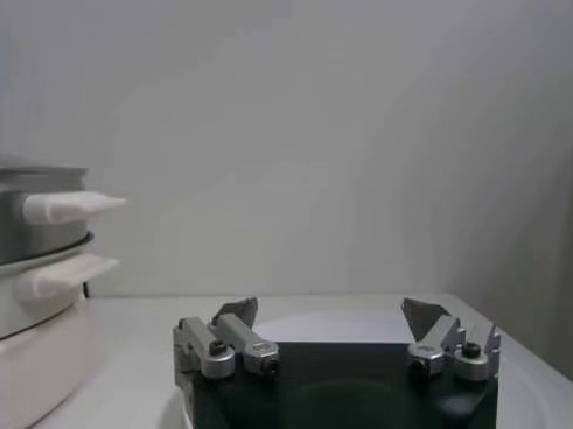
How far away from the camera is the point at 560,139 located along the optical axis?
0.652 m

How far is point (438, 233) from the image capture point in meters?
0.673

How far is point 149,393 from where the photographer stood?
389mm

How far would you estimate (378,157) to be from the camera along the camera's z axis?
25.72 inches

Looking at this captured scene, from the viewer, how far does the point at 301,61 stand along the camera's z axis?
0.629m

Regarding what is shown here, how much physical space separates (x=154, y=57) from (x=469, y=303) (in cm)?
70.1

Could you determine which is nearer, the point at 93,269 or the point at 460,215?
the point at 93,269

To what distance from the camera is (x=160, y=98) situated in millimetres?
640

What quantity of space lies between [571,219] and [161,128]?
0.754 m

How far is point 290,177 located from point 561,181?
49.9 centimetres

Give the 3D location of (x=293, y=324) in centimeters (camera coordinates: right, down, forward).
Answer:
(0.9, 13.8, 47.9)

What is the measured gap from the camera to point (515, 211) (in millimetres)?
670

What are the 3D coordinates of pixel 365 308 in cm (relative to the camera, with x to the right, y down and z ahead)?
(13.0, 15.4, 61.7)

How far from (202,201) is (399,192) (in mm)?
342

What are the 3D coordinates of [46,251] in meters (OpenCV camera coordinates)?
(-0.197, 0.030, 0.327)

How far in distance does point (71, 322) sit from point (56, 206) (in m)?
0.129

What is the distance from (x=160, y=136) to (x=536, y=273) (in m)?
0.723

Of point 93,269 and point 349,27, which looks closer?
point 93,269

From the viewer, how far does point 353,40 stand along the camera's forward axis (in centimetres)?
62.4

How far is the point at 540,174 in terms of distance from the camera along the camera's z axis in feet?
2.168
